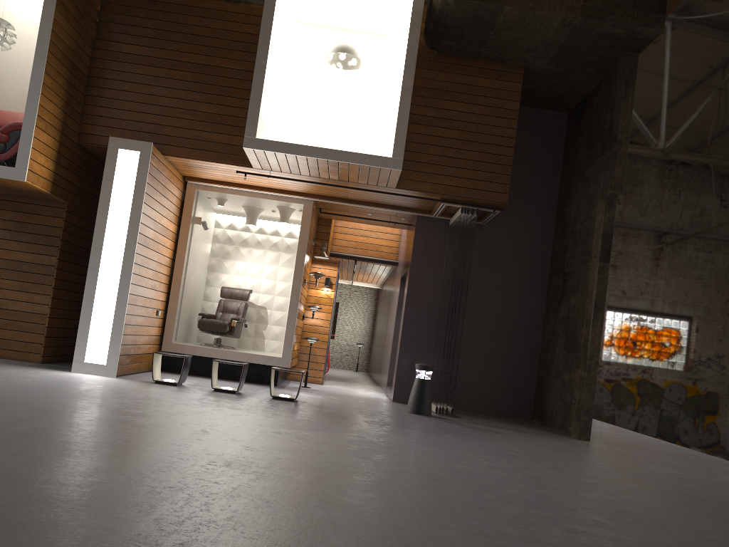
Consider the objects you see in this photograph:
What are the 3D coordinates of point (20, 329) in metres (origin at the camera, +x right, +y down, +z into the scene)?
(-4.65, 0.33, 8.53)

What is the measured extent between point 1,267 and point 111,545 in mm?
7557

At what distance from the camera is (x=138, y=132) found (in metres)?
8.73

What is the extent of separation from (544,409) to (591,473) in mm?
4151

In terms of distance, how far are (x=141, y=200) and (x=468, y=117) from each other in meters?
4.60

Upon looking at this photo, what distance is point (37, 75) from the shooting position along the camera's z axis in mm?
7564

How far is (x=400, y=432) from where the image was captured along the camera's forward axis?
6487mm

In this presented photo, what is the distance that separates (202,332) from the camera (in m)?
11.5

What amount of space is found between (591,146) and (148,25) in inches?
256

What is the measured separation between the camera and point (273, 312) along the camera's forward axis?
11.6 m

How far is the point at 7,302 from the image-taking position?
854cm

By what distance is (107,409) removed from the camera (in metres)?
5.43

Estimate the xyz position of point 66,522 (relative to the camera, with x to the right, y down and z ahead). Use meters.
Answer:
(-1.18, 0.86, 2.49)

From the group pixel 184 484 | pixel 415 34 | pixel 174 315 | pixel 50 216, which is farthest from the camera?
pixel 174 315

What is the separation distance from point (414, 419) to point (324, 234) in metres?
4.89

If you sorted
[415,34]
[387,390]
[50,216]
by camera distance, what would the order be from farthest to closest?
[387,390] > [50,216] > [415,34]

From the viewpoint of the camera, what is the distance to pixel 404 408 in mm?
9195

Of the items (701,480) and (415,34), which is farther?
(415,34)

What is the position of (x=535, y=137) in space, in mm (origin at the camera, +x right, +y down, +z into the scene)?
(2805, -2761, 10372)

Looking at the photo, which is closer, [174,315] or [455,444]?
[455,444]

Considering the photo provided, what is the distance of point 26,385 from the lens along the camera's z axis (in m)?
6.22

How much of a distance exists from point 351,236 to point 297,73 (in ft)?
13.7

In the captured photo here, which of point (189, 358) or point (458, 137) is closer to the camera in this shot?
point (189, 358)
